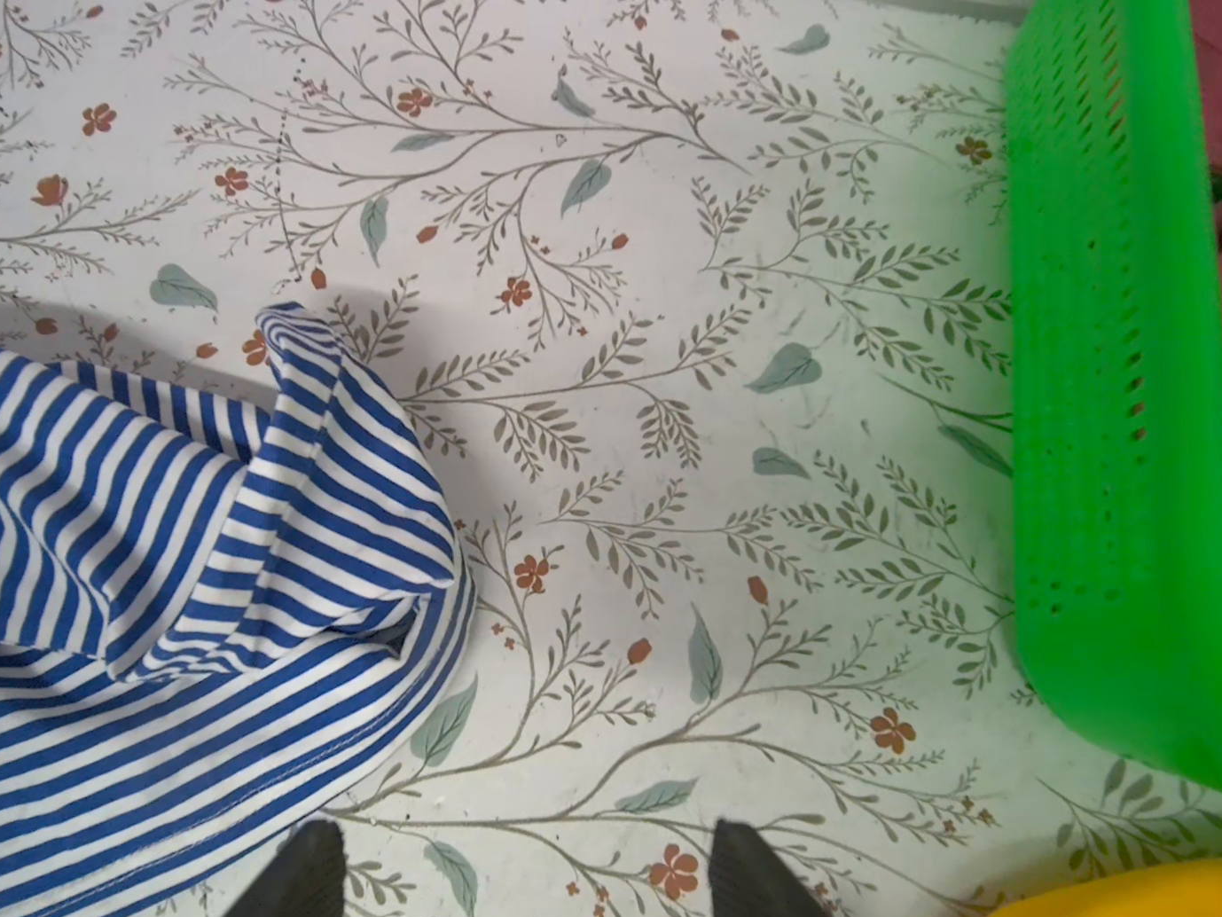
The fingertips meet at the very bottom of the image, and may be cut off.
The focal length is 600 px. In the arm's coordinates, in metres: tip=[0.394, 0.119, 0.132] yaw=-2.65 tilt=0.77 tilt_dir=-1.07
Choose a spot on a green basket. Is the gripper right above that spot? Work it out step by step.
Green basket: at (1199, 582)
Spot straight below the gripper: (531, 789)
Error right in the image ≈ 0.147 m
Error up in the image ≈ 0.050 m
Image right, in the arm's axes = (cos(yaw), sin(yaw)) = (cos(-2.65), sin(-2.65)) = (-0.882, -0.472)
Image up, in the arm's axes = (-sin(yaw), cos(yaw)) = (0.472, -0.882)
Move = error right × image right + error up × image up = 0.147 × (-0.882, -0.472) + 0.050 × (0.472, -0.882) = (-0.106, -0.113) m
New position = tip + move = (0.394, 0.119) + (-0.106, -0.113) = (0.288, 0.006) m
Distance to move = √((-0.106)² + (-0.113)²) = 0.155 m
Lined up (within 0.02 m)? 0.155 ≥ 0.02, so no
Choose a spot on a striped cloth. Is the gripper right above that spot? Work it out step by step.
Striped cloth: at (105, 604)
Spot straight below the gripper: (531, 789)
Error right in the image ≈ -0.137 m
Error up in the image ≈ 0.052 m
Image right, in the arm's axes = (cos(yaw), sin(yaw)) = (cos(-2.65), sin(-2.65)) = (-0.882, -0.472)
Image up, in the arm's axes = (-sin(yaw), cos(yaw)) = (0.472, -0.882)
Move = error right × image right + error up × image up = -0.137 × (-0.882, -0.472) + 0.052 × (0.472, -0.882) = (0.145, 0.019) m
New position = tip + move = (0.394, 0.119) + (0.145, 0.019) = (0.539, 0.138) m
Distance to move = √(0.145² + 0.019²) = 0.146 m
Lined up (within 0.02 m)? 0.146 ≥ 0.02, so no
